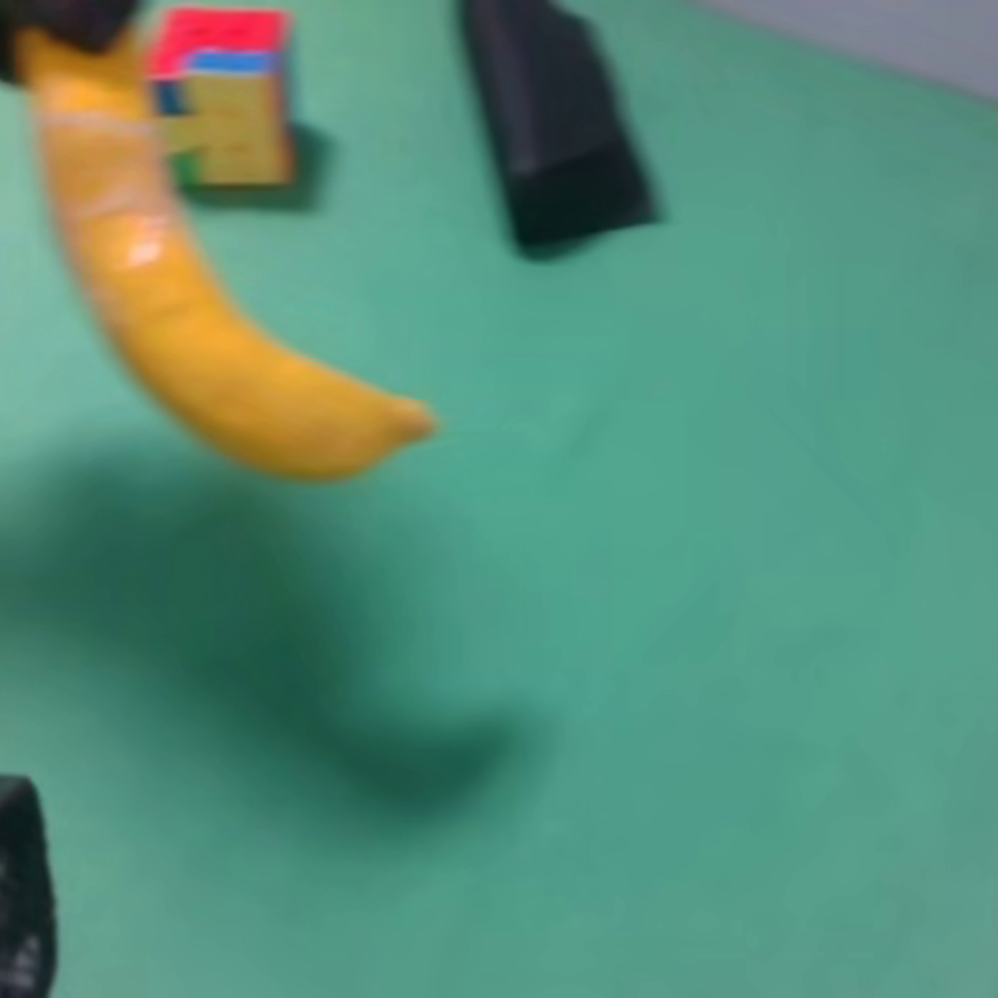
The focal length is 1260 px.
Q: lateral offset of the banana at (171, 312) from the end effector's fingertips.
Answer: Measured sideways from the fingers, the position of the banana at (171, 312) is 3.0 in to the left.
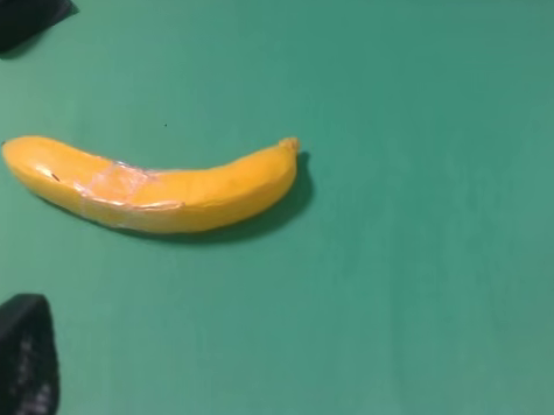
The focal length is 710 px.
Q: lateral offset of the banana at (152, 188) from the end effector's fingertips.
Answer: Measured sideways from the fingers, the position of the banana at (152, 188) is 3.1 in to the left.
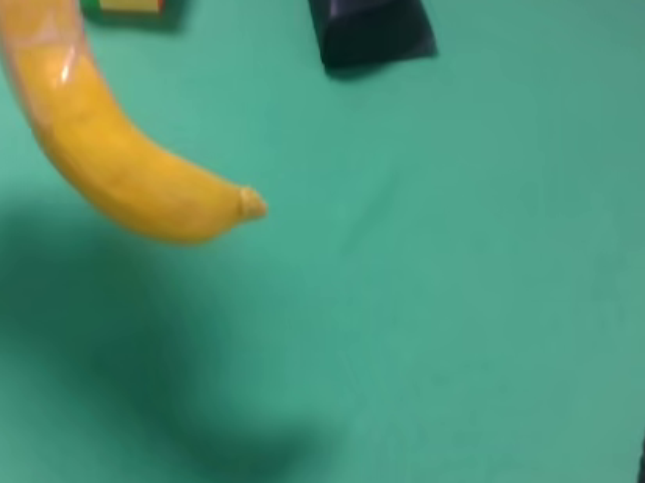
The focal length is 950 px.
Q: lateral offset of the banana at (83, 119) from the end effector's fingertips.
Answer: Measured sideways from the fingers, the position of the banana at (83, 119) is 2.0 in to the left.
